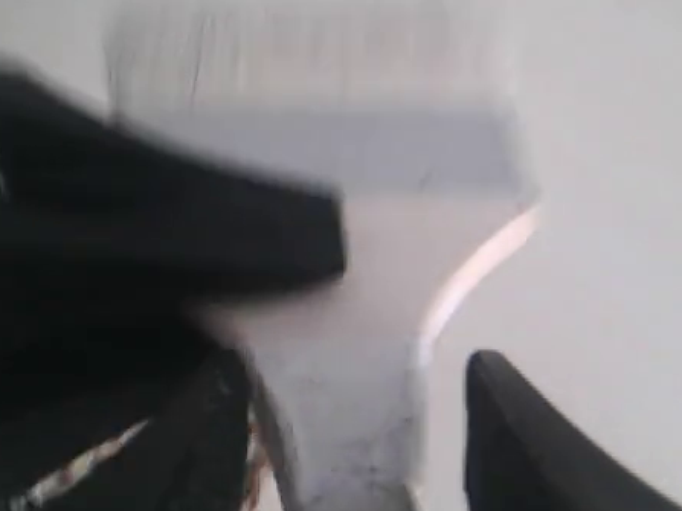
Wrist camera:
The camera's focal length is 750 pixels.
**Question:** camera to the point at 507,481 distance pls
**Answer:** around 97 millimeters

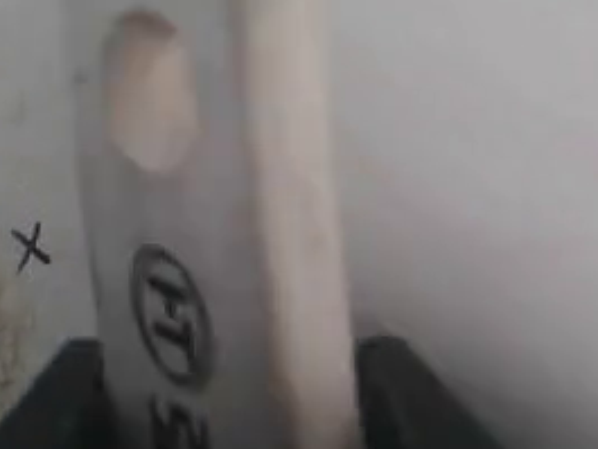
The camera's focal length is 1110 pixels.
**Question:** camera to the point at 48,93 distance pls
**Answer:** around 186 millimeters

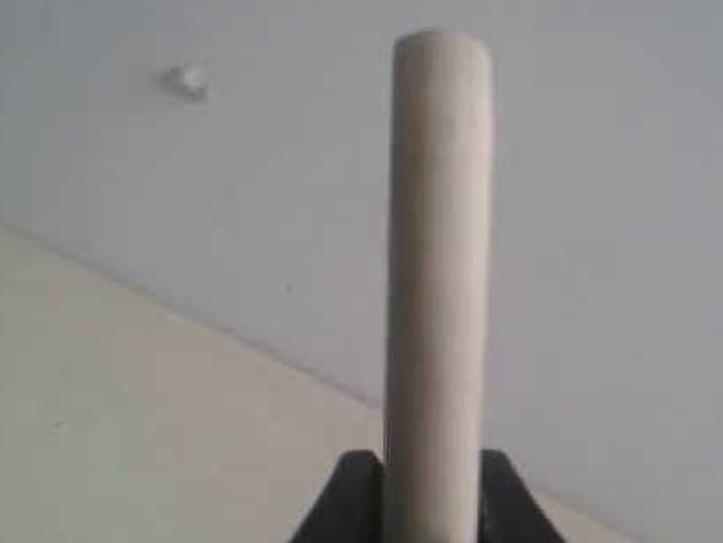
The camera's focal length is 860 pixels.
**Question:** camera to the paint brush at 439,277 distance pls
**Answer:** around 85 millimeters

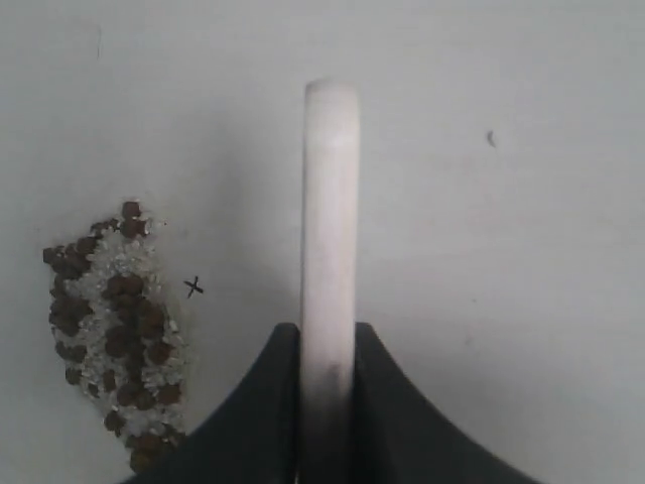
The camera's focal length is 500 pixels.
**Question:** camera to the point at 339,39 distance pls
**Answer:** around 168 millimeters

